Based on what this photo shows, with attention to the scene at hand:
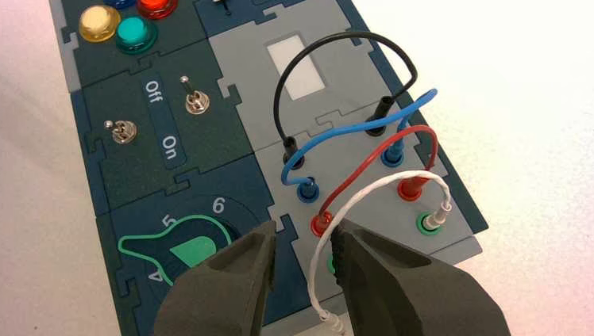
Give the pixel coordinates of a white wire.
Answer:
[312, 280]

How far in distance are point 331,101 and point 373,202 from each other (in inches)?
2.84

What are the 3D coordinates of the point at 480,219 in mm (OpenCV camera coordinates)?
(105, 30, 195)

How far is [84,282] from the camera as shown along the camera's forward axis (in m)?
0.278

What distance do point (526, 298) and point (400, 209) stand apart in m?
0.148

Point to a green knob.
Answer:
(190, 253)

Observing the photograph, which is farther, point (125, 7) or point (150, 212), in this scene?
point (125, 7)

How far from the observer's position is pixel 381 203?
20.1cm

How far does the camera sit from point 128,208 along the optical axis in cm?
20.6

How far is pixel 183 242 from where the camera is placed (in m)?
0.178

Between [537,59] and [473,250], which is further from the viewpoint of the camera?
[537,59]

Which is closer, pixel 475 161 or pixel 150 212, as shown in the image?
pixel 150 212

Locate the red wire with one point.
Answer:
(321, 223)

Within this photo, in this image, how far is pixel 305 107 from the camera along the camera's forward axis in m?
0.224

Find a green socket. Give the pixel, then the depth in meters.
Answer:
(429, 221), 0.186 meters

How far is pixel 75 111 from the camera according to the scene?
0.763 feet

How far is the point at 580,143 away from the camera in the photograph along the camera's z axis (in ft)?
0.959

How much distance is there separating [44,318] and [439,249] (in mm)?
313

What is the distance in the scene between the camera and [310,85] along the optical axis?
230 mm

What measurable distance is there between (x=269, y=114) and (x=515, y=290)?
228 millimetres

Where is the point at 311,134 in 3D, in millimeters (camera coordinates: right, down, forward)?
(9, -21, 217)
